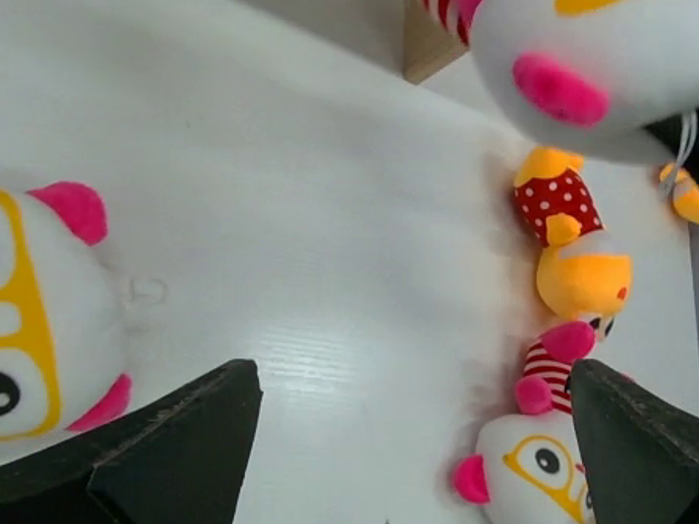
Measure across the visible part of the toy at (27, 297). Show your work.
True span: about 10.9 cm
Edge pixels: (24, 193), (33, 435)
Apparent span = sqrt((33 - 24)^2 + (435 - 193)^2) = 242 px
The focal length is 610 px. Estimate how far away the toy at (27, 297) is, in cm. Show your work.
Distance = focal length * true span / apparent span = 610 * 10.9 / 242 = 27.5 cm
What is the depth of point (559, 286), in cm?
58.3
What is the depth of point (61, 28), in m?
0.366
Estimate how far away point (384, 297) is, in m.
0.497
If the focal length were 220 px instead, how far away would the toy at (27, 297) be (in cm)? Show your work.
Distance = focal length * true span / apparent span = 220 * 10.9 / 242 = 9.9 cm
